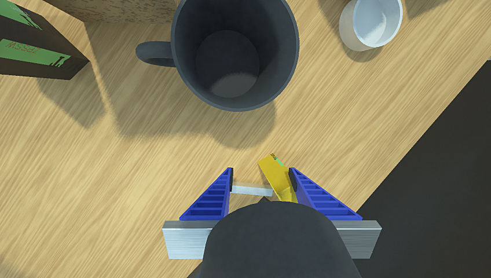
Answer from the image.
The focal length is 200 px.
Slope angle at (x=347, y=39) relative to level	90 deg
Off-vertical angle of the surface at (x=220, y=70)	90 deg
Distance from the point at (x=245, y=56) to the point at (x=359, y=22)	5.1in
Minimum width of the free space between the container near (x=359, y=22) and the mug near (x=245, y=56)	3.7in
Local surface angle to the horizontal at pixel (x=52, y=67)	90 deg
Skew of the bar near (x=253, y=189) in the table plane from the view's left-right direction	10 deg
